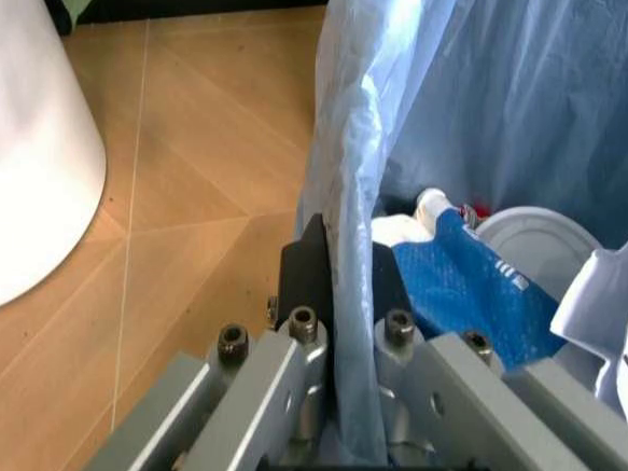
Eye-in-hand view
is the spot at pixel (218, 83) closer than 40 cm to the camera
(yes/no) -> no
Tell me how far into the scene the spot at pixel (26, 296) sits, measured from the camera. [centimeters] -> ~49.0 cm
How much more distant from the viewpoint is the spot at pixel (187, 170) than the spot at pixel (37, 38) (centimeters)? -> ~20.4 cm
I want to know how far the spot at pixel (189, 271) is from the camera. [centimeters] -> ~53.0 cm
